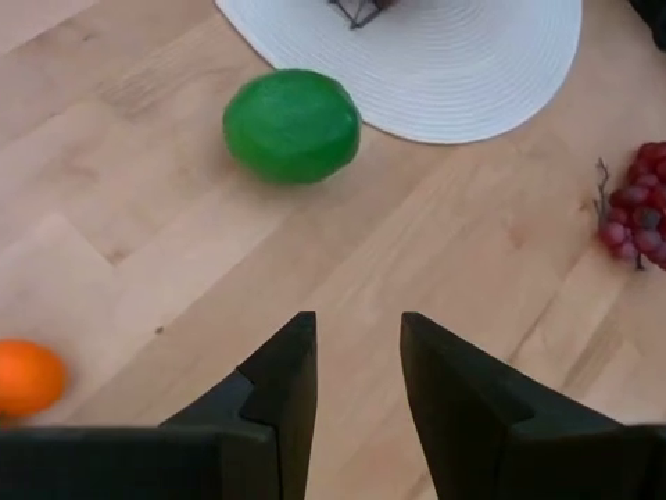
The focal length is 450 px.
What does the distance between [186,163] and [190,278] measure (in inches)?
2.94

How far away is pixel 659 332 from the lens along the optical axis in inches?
15.51

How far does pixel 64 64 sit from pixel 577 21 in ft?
1.44

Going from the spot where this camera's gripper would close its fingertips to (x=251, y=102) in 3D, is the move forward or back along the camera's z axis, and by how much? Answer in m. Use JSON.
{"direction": "forward", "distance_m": 0.142}

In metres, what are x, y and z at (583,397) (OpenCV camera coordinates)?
(0.195, 0.115, 0.354)

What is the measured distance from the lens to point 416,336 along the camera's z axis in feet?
0.29

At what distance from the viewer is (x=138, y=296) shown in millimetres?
261

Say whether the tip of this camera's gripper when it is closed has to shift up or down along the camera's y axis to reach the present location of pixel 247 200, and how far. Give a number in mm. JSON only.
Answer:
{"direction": "up", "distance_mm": 53}

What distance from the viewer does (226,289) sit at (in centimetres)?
27.9

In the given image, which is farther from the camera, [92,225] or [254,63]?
[254,63]

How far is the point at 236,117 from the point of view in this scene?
0.829 feet

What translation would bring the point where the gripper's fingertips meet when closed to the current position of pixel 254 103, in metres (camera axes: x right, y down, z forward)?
(-0.050, -0.102, 0.141)

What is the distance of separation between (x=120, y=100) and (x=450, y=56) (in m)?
0.26

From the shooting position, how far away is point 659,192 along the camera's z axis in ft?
1.20

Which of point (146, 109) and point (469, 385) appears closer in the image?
point (469, 385)

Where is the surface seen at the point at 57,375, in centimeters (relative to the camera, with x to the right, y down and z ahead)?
(-14.0, 6.4, 22.0)

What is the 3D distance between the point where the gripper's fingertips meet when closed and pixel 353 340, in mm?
196

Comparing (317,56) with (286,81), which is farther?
(317,56)

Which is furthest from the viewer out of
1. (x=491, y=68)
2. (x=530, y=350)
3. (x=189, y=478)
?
(x=491, y=68)

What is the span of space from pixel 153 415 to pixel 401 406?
15.8cm

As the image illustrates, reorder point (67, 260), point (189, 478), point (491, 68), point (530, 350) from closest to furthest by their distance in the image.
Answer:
point (189, 478) < point (67, 260) < point (530, 350) < point (491, 68)

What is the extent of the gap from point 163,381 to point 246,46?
231 mm

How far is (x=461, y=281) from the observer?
13.29 inches

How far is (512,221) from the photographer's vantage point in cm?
36.4

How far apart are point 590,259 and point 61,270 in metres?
0.40

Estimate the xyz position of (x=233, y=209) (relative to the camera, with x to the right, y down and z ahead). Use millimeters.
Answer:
(-65, -27, 291)

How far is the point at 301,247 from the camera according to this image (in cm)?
30.1
